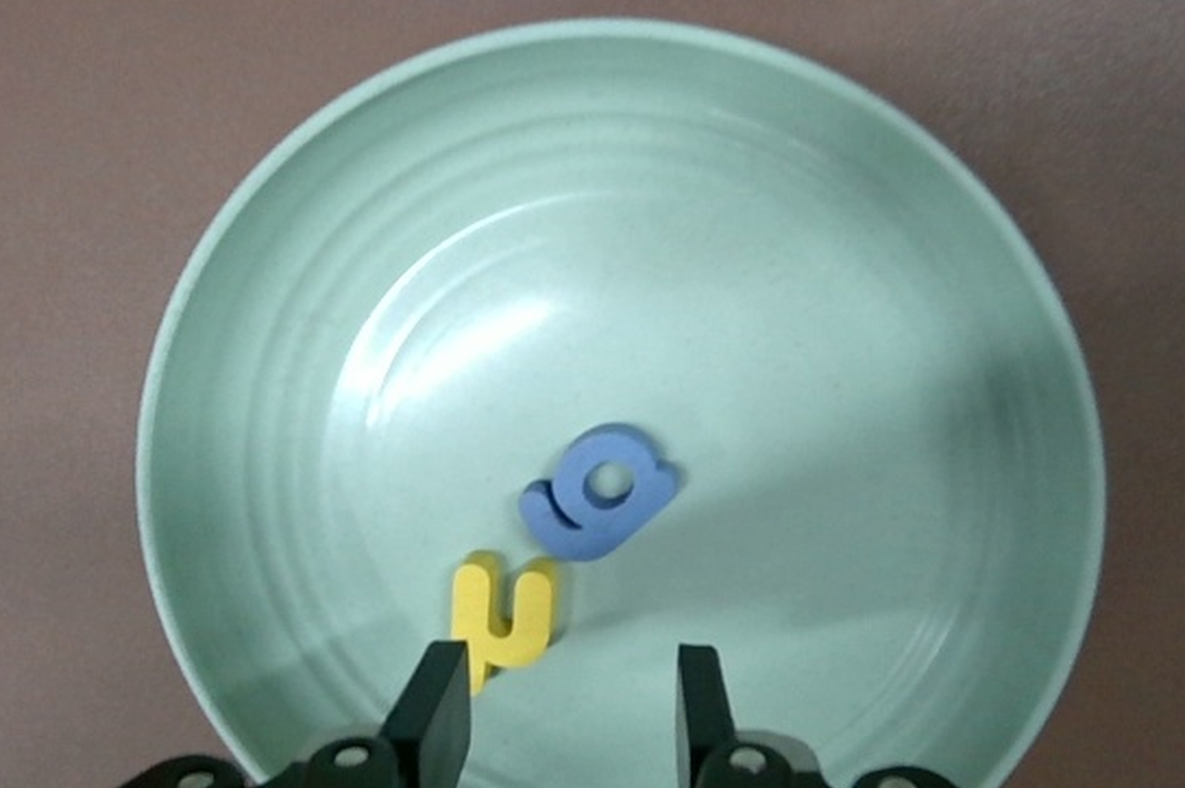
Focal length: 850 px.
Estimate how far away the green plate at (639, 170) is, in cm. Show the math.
Physical size: about 19.7 cm
Edges: (155, 600), (1065, 314)
Size in pixels = sqrt((1065 - 155)^2 + (600 - 314)^2) = 954 px
Depth = focal length * physical size / size in pixels = 850 * 19.7 / 954 = 17.6 cm
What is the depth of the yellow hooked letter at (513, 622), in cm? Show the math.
Physical size: about 2.4 cm
Edges: (451, 622), (554, 622)
Size in pixels = 554 - 451 = 103 px
Depth = focal length * physical size / size in pixels = 850 * 2.4 / 103 = 19.8 cm
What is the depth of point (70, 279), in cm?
20.1
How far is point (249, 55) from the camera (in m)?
0.188
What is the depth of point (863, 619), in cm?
19.4
